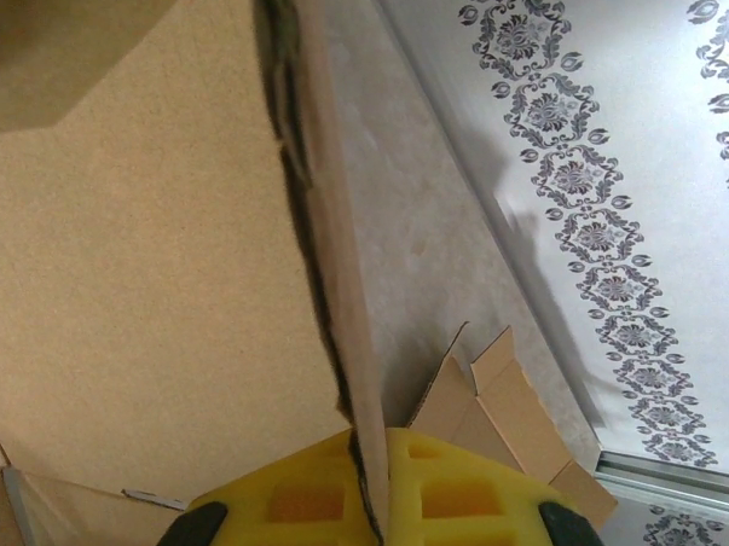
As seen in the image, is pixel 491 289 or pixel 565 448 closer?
pixel 491 289

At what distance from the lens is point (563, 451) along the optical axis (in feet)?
1.454

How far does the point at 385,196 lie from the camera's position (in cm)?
33.1

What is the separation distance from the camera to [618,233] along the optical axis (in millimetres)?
389

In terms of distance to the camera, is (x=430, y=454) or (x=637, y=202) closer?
(x=430, y=454)

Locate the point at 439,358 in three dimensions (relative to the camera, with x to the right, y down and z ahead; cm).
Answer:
(5.7, 6.4, 35.8)

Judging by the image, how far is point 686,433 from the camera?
0.494m

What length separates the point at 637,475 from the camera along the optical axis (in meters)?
0.551

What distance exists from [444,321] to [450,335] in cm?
1.3

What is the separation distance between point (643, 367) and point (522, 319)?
0.476ft

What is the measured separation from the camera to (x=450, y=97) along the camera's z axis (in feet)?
1.274

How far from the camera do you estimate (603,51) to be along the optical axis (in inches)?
12.17

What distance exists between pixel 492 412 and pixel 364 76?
0.282 m

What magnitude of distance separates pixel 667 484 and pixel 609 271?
294 mm

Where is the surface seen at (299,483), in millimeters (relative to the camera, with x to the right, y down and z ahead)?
(-10, 31, 70)

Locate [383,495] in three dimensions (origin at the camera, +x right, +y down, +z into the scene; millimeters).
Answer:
(3, 30, 64)

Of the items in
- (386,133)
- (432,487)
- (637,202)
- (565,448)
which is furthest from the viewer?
(565,448)

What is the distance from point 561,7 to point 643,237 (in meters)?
0.189

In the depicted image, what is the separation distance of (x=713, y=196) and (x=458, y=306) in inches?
7.77

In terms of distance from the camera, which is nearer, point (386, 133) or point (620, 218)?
point (386, 133)

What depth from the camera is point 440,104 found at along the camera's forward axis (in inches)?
15.42

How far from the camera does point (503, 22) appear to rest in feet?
1.086

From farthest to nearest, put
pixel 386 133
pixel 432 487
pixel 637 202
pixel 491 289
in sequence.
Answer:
pixel 491 289 > pixel 637 202 > pixel 386 133 > pixel 432 487
